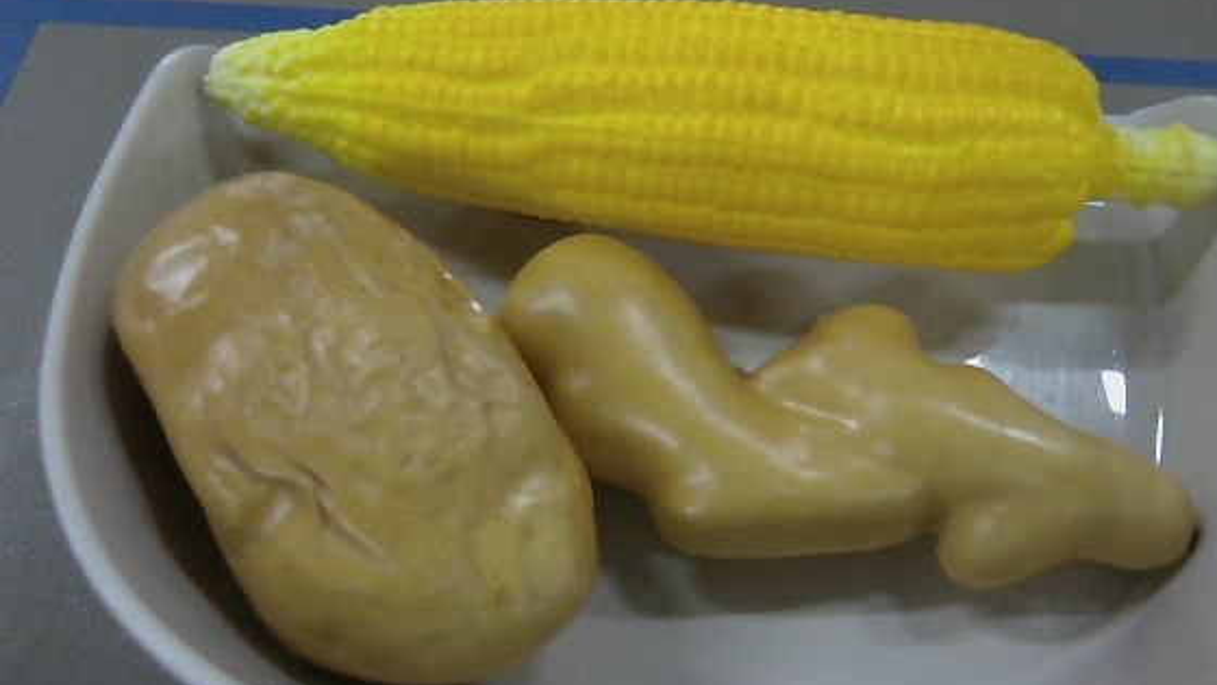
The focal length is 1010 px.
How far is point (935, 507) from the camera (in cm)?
17.5
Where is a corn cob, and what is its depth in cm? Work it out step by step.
Location: (711, 122)
Endpoints: (701, 240), (724, 2)
Apparent size = sqrt((724 - 701)**2 + (240 - 2)**2) = 239 px
True size ~ 4.5 cm
Depth = focal length * true size / apparent size = 1010 * 4.5 / 239 = 19.0 cm
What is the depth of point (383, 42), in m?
0.182
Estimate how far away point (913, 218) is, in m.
0.191
